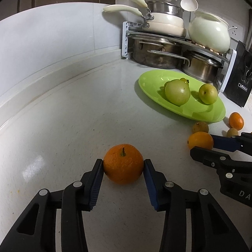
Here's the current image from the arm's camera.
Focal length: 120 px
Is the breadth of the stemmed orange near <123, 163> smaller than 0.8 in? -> no
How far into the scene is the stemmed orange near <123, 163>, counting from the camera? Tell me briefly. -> The camera is separated from the stemmed orange near <123, 163> by 4.0 in.
